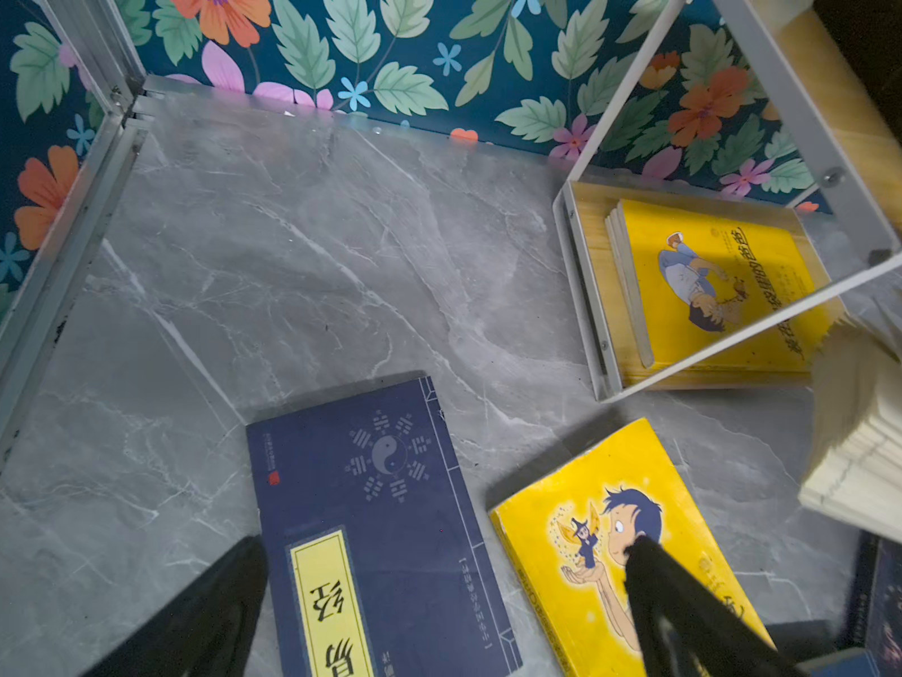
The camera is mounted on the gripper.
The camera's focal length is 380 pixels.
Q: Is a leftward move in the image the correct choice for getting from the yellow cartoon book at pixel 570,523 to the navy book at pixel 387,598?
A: yes
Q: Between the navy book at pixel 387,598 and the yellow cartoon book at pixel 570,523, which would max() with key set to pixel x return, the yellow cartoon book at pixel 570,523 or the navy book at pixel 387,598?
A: the yellow cartoon book
